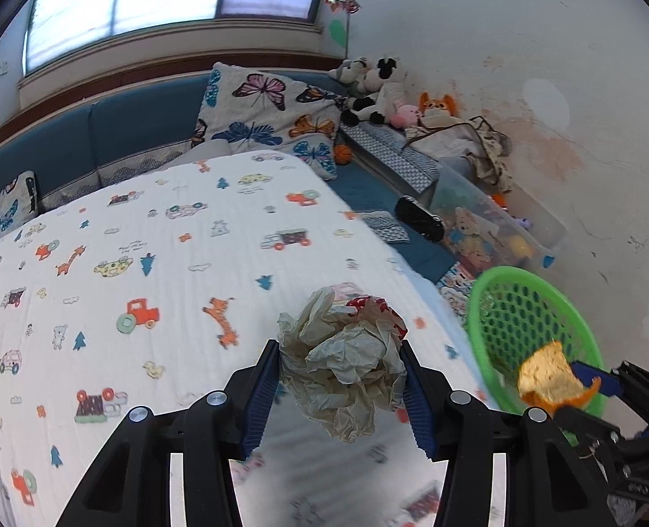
Prompt: Note to self: check how much farther the spot at <187, 144> is from the camera than the spot at <118, 225>.
Response: 64.9 centimeters

Prompt: Note to self: check how much farther the spot at <173, 137> is from the camera than the spot at <339, 390>.
Response: 78.0 centimeters

Prompt: Note to self: check how much farther the spot at <378, 171> is from the camera than the spot at <220, 301>.
Response: 84.9 centimeters

Prompt: Would the spot at <138, 95> be more than 150 centimeters from the camera in this shot?
Response: No

